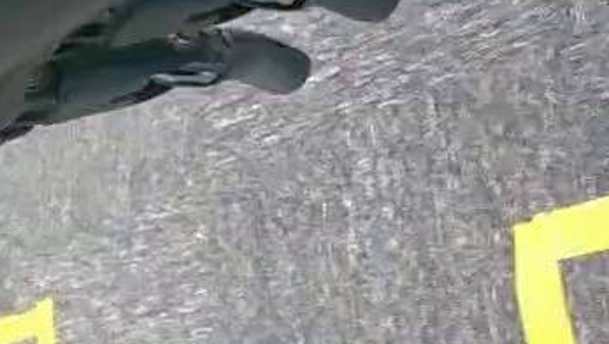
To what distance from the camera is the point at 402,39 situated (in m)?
0.543

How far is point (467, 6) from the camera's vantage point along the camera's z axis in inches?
20.03

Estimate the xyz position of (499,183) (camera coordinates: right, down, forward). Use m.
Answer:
(0.130, 0.008, 0.490)

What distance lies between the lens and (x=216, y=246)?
2.174 ft

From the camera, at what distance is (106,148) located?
2.509 ft

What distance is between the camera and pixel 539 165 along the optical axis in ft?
1.550

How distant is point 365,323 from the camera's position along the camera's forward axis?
559 millimetres

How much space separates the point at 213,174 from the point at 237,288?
10.1cm

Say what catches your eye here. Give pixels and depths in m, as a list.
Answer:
- grey carpet (332, 316): 0.579 m

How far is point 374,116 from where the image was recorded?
0.557 metres

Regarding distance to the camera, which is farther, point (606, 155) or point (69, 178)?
point (69, 178)

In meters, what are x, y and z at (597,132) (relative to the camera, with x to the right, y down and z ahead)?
(0.181, -0.024, 0.448)

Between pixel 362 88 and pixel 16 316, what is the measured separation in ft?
1.685

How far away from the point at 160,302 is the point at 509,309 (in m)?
0.350

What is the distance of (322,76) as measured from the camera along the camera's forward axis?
0.587 metres

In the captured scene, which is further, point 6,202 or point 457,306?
point 6,202

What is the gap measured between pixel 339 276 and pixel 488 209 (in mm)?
137
